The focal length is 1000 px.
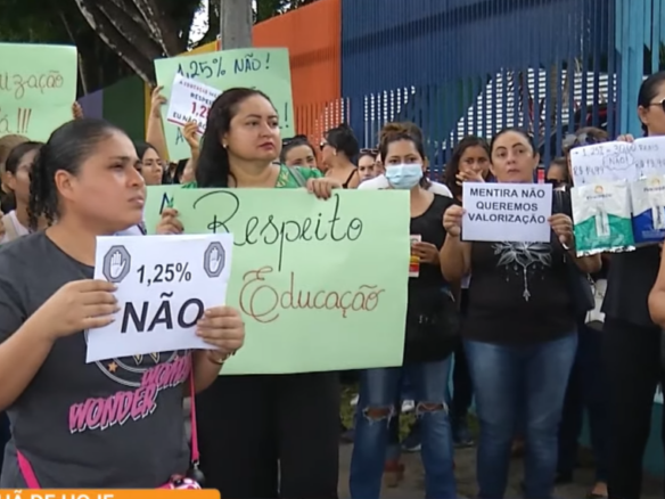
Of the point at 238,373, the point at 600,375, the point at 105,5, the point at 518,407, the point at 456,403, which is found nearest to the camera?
the point at 238,373

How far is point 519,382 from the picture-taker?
459 cm

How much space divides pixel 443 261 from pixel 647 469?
232cm

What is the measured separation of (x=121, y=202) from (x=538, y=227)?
2572 mm

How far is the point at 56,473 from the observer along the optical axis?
2.25 metres

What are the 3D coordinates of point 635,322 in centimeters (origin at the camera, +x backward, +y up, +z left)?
(-422, -31, -126)

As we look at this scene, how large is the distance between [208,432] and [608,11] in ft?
14.0

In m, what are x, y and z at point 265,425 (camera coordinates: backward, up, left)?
(-3.42, -0.60, 0.23)

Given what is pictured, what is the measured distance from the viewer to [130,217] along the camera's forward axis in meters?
2.38

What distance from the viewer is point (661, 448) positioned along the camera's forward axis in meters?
5.94

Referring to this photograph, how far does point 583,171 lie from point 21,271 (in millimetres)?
2632

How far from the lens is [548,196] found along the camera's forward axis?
451 cm

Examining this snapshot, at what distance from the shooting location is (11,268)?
7.46ft

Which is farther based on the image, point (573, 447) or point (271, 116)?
point (573, 447)

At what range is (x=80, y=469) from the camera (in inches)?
88.7

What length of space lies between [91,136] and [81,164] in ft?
0.25

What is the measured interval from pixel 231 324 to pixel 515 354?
238 cm

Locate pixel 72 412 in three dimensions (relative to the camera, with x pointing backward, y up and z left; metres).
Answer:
(-2.25, -0.37, 0.59)

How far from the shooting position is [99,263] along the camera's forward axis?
217cm

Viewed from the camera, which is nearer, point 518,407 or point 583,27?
point 518,407

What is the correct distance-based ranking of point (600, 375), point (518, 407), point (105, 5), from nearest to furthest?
point (518, 407), point (600, 375), point (105, 5)

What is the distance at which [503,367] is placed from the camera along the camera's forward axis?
178 inches
